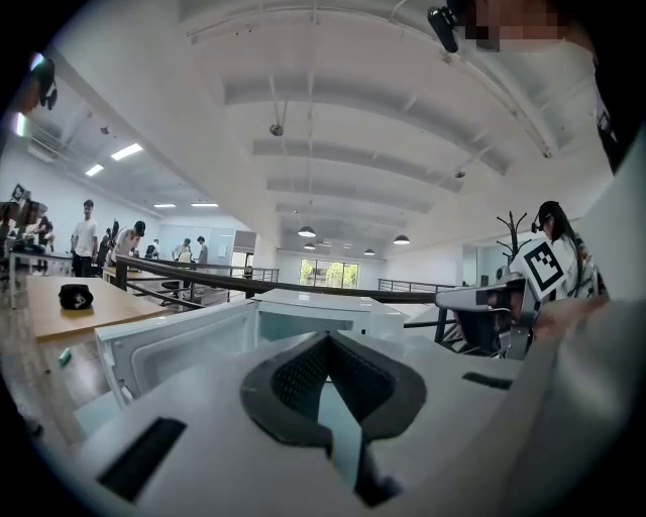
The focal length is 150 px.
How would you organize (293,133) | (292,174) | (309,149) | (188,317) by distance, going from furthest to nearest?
(292,174)
(309,149)
(293,133)
(188,317)

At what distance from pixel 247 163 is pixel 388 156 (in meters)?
3.291

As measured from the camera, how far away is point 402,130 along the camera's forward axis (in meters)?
2.192

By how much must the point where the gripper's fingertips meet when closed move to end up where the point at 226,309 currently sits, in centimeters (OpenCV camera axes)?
(-21.4, 5.6, 17.2)

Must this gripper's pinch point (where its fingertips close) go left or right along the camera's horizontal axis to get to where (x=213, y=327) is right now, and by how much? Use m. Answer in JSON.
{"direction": "left", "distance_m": 0.219}

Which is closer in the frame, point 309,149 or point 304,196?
point 309,149

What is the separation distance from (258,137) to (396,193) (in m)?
3.926

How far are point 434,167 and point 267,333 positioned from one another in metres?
4.514

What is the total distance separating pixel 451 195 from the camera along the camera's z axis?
363.4 cm

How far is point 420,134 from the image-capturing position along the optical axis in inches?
84.84

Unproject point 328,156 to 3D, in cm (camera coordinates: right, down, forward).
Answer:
(9.8, -234.7, 313.1)

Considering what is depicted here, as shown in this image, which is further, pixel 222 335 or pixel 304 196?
pixel 304 196

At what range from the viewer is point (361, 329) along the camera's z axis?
1.360ft

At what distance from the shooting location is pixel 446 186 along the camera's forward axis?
3344mm

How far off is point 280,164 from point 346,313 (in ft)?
13.777

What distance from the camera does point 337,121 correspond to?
89.11 inches

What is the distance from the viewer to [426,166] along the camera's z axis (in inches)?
117.17

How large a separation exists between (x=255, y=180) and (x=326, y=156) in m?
1.984

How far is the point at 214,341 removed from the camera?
0.248m

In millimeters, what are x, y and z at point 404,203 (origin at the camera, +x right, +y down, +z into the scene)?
(2613, -1784, 4510)

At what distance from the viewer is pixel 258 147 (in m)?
2.976

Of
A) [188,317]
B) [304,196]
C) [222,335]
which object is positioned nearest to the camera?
[188,317]

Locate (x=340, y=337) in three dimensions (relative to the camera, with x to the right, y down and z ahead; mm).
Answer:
(11, 53, 95)

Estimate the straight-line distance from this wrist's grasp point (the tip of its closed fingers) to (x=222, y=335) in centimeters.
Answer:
30.2

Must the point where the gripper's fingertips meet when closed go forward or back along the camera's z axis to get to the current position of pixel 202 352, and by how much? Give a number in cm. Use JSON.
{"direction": "forward", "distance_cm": 10.3}

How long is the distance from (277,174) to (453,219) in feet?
18.434

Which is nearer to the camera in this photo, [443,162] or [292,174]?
[443,162]
